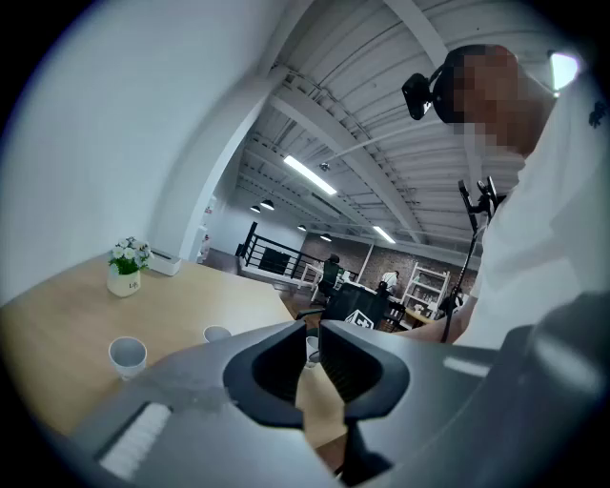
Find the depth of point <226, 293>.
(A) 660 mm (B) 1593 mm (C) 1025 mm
A
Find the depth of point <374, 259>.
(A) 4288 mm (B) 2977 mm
A
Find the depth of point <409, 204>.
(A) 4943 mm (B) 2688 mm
B
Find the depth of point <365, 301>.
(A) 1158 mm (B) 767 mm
A
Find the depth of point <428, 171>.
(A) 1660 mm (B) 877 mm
A
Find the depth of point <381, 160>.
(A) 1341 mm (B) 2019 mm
B
